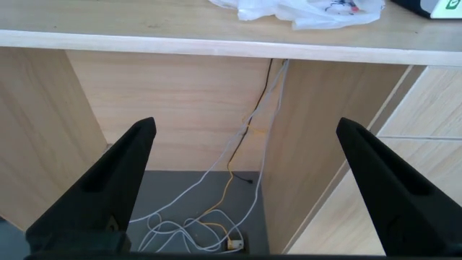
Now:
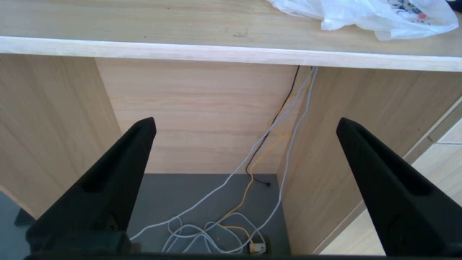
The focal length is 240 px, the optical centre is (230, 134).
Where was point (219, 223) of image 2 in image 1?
[199, 220]
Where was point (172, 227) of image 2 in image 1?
[151, 224]
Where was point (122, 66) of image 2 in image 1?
[94, 61]
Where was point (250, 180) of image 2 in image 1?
[230, 177]
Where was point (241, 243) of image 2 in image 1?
[219, 240]
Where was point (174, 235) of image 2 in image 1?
[152, 231]
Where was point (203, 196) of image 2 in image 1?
[184, 193]
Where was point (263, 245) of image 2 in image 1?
[241, 242]
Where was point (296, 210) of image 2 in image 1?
[272, 207]
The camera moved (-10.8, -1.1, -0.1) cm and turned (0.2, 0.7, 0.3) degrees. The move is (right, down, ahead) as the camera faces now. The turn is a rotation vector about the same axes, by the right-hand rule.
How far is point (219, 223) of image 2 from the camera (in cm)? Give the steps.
In image 1: (199, 220)
Lens distortion: small
Without the rotation = (199, 220) rotated by (-0.2, -0.7, -0.3) degrees = (196, 221)
Parallax in x = 196 - 219 = -23 px
Pixels from centre = 196 - 230 = -34 px
Depth = (focal length * move right - pixels from centre * move ahead) / parallax = (240 * (-10.8) - (-34) * (-0.1)) / (-23) = (-2592 - 3.4) / (-23) = -2595.4 / (-23) = 112.8 cm
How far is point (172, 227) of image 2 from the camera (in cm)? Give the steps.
In image 1: (151, 224)
Lens distortion: small
Without the rotation = (151, 224) rotated by (-0.2, -0.7, -0.3) degrees = (148, 226)
Parallax in x = 148 - 172 = -24 px
Pixels from centre = 148 - 230 = -82 px
Depth = (focal length * move right - pixels from centre * move ahead) / parallax = (240 * (-10.8) - (-82) * (-0.1)) / (-24) = (-2592 - 8.2) / (-24) = -2600.2 / (-24) = 108.3 cm
